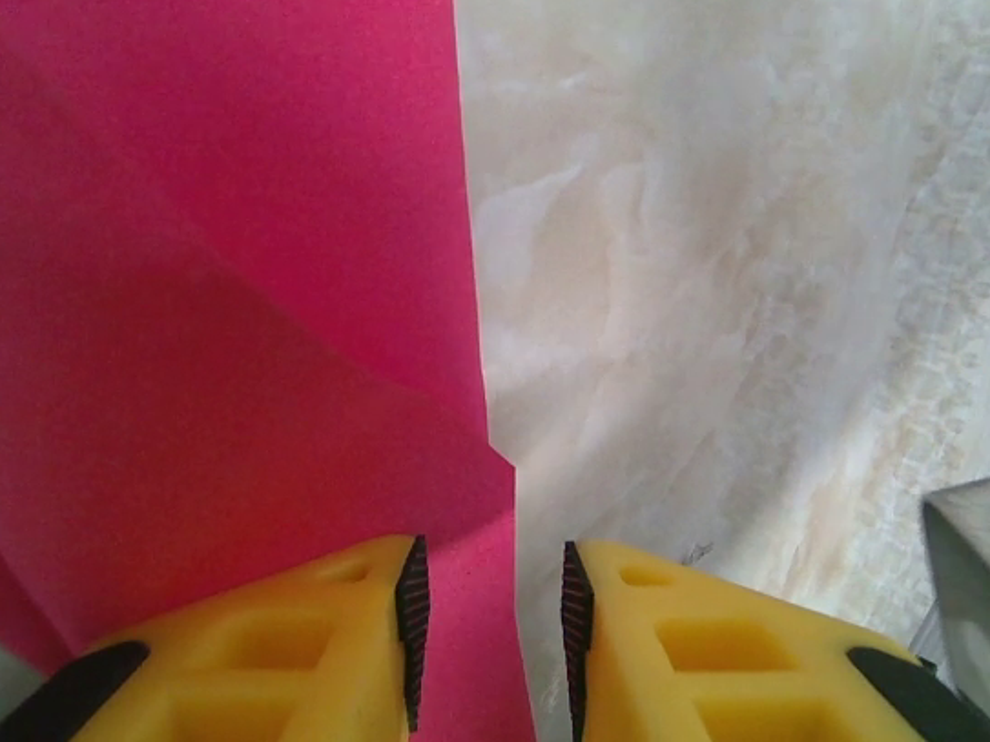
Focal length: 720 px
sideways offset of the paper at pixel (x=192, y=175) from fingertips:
2.8 cm left
